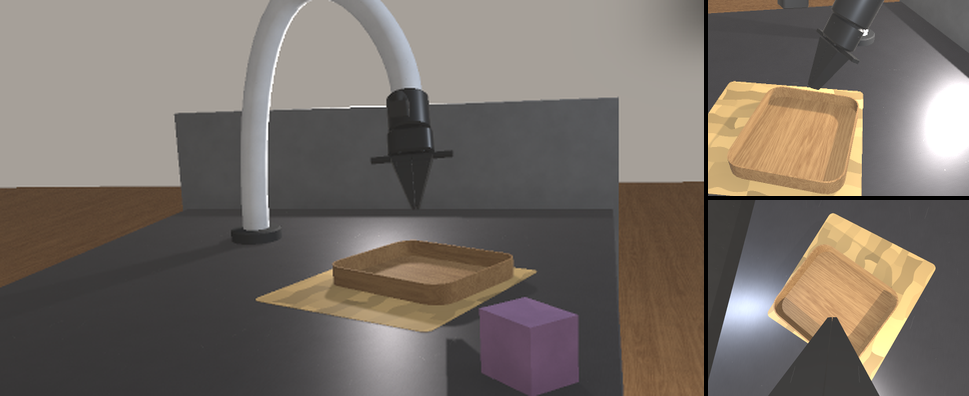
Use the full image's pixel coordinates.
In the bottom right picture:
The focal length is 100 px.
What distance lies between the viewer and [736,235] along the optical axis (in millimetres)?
443

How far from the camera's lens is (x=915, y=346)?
209 mm

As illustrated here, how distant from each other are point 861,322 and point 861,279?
0.095 metres

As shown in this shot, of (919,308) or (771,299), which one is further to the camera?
(771,299)

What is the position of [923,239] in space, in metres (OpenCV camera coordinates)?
(0.196, -0.135, 0.226)

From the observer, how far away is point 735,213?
424mm

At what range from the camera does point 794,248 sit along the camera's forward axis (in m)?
0.244

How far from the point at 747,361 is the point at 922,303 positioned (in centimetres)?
41.9

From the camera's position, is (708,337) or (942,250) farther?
(708,337)

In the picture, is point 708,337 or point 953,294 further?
point 708,337

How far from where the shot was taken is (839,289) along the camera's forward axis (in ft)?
0.739

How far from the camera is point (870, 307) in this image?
21.8 centimetres

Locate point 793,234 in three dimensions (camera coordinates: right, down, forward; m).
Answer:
(-0.113, -0.159, 0.248)

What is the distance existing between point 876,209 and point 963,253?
0.219m

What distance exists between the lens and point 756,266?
24.7 centimetres

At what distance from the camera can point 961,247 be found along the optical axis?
0.219 m

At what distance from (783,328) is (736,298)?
0.469ft
